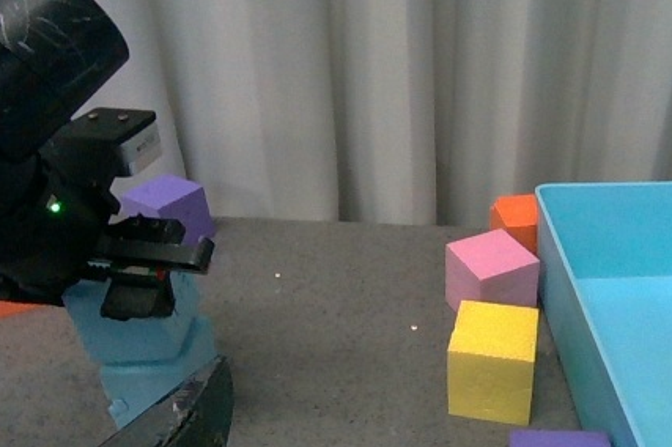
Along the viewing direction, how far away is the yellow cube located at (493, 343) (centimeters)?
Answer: 43.6
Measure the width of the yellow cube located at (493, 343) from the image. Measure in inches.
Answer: 2.3
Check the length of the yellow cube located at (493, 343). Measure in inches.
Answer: 3.3
